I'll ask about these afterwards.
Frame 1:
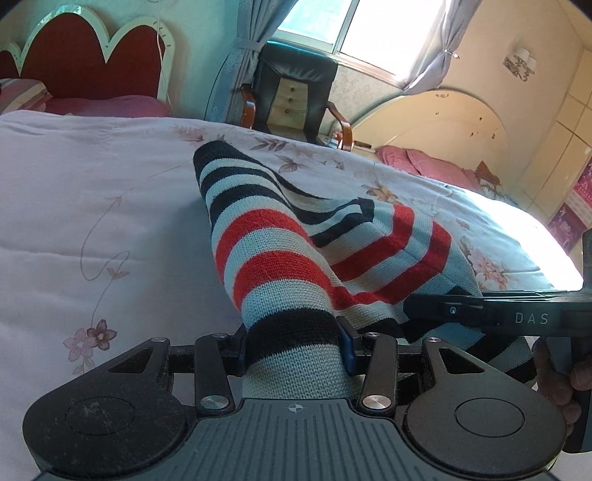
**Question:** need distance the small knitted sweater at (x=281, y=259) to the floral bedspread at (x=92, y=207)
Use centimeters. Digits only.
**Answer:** 22.3

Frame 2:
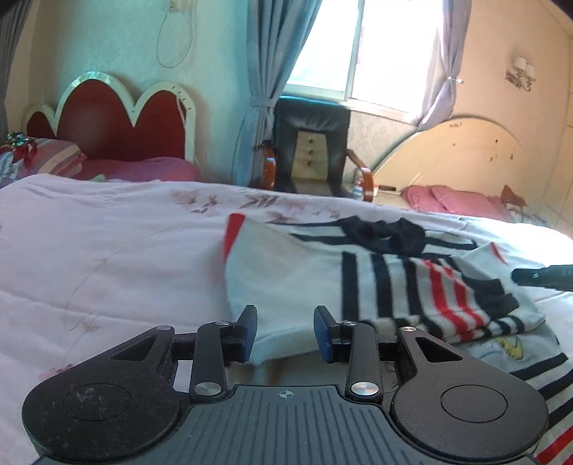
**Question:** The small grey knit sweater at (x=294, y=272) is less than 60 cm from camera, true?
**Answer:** Yes.

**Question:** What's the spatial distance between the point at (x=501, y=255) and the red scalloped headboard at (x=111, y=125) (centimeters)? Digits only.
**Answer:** 191.3

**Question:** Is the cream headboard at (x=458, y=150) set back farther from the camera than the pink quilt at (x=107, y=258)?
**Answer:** Yes.

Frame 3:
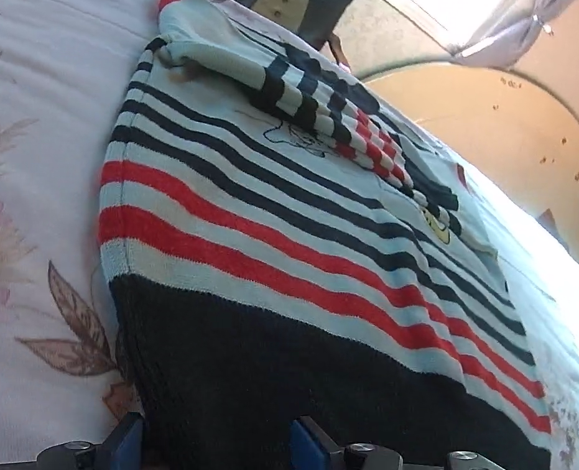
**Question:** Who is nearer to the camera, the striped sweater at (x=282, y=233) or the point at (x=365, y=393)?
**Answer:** point at (x=365, y=393)

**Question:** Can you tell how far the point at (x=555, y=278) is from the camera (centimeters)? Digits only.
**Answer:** 77.8

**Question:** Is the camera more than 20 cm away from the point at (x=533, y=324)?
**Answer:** Yes.

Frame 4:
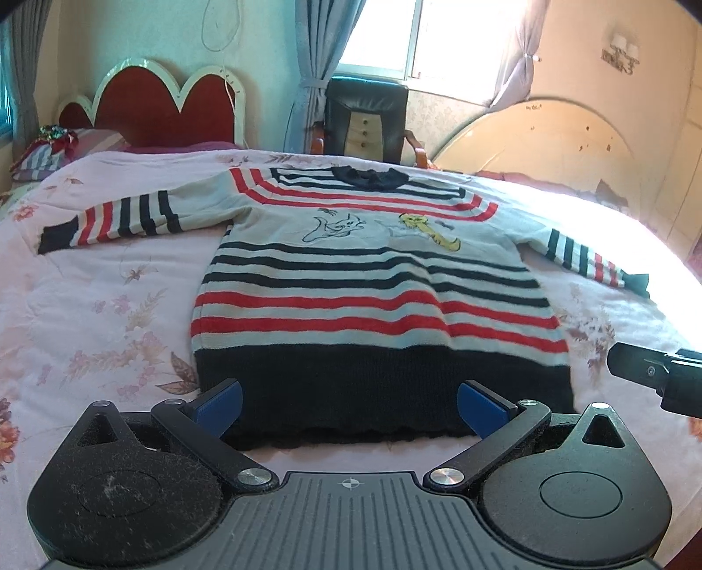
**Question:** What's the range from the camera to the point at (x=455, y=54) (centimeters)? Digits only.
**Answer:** 144.3

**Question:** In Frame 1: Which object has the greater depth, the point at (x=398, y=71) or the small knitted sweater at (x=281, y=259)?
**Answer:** point at (x=398, y=71)

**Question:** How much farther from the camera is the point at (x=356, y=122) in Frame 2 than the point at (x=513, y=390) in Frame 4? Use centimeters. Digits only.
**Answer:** 126.1

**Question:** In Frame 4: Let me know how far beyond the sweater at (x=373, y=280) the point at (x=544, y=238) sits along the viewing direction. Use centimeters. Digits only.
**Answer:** 17.1

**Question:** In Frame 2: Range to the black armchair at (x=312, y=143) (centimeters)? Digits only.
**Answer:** 145.4

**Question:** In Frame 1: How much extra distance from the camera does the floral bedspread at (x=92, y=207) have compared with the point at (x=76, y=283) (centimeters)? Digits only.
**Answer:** 5.7

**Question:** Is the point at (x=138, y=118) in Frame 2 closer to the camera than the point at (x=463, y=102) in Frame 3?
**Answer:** Yes.

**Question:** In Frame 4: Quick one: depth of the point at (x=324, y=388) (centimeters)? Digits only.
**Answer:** 26.3

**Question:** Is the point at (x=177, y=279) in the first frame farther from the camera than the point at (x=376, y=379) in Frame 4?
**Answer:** No.

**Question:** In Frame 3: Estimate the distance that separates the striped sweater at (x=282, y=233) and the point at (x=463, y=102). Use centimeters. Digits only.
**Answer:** 200.4

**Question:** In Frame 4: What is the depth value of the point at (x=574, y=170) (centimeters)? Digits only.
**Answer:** 179.0

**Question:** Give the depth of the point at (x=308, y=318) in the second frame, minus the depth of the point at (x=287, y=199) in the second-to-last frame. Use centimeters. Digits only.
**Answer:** -7.9

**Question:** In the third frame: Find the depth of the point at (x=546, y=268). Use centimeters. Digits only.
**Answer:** 76.6

